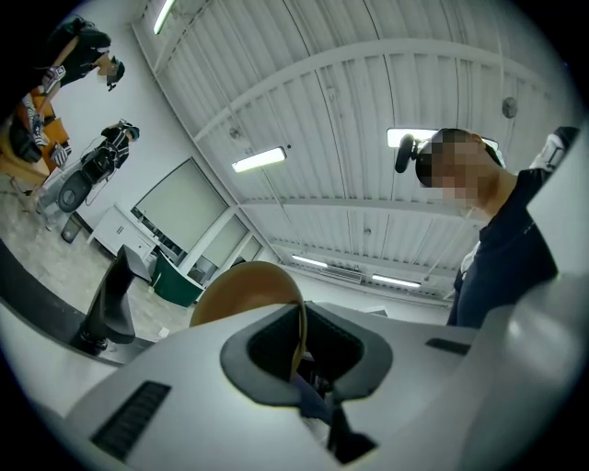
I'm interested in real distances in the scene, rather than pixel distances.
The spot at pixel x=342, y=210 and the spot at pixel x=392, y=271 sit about 221 centimetres from each other.
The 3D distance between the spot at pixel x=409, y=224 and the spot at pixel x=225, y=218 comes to 410 centimetres.
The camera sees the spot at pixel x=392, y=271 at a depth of 307 centimetres.
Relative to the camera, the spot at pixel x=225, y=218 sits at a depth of 345 centimetres.
